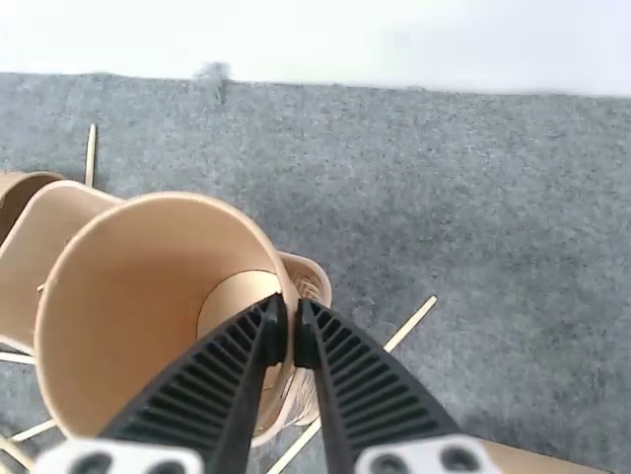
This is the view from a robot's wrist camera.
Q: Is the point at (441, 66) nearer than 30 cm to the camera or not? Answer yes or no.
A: No
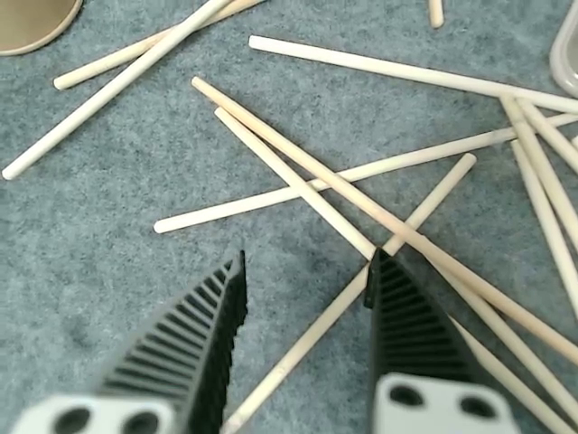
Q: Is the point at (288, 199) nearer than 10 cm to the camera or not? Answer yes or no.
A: No
